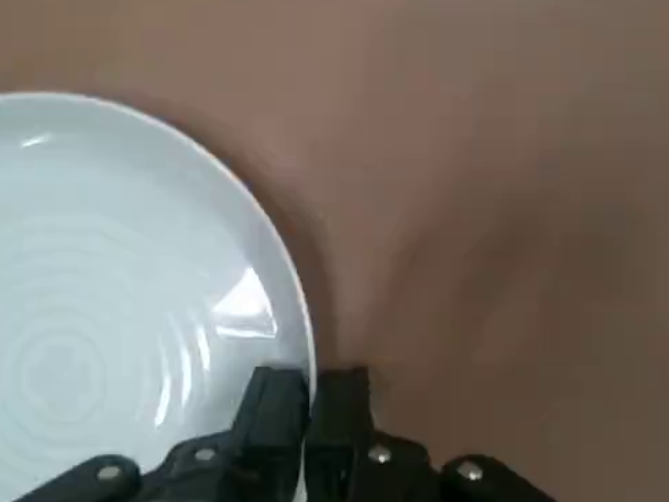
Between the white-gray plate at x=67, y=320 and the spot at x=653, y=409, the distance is 0.19 meters.
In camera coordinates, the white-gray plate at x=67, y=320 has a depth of 0.17 meters.
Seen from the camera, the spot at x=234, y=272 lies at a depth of 0.16 meters.
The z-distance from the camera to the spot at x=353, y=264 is 0.17 meters.
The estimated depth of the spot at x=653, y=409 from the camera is 0.17 meters.
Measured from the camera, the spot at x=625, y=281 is 0.16 meters away.
